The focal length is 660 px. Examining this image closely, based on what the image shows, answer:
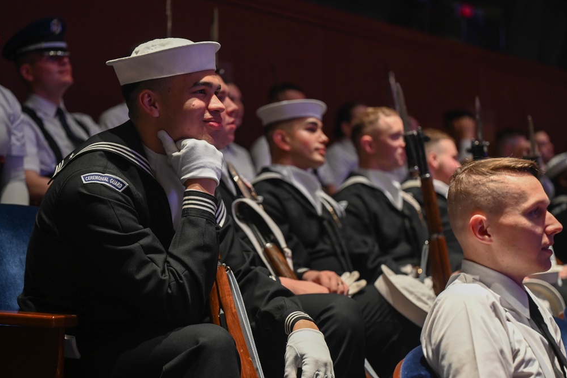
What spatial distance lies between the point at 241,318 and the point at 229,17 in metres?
3.69

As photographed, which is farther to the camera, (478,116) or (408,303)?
(478,116)

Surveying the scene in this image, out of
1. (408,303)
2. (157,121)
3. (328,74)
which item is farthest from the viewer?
(328,74)

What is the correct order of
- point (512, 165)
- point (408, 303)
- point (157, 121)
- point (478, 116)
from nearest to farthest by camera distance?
1. point (512, 165)
2. point (157, 121)
3. point (408, 303)
4. point (478, 116)

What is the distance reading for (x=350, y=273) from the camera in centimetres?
333

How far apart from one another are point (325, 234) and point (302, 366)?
5.54 feet

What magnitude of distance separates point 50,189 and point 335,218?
6.45 ft

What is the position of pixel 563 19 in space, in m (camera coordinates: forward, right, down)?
(7.95, 3.35, -2.03)

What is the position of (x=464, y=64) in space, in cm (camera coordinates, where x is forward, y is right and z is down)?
(701, 191, -131)

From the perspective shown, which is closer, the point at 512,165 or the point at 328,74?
the point at 512,165

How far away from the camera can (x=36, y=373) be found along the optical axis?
1826 mm

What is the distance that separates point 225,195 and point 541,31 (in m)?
6.18

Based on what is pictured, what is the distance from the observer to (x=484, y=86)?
23.6ft

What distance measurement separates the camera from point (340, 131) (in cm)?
576

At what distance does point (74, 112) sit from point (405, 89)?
3397 millimetres

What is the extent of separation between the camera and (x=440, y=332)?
1.63 meters

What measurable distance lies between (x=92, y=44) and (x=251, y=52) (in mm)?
1389

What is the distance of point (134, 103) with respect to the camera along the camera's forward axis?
2226 mm

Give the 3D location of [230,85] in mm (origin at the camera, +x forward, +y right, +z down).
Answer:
(4379, -351, -683)

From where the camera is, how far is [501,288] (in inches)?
70.1

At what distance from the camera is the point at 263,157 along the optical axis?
195 inches

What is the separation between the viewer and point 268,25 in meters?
5.56

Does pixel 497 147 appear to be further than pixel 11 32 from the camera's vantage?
Yes
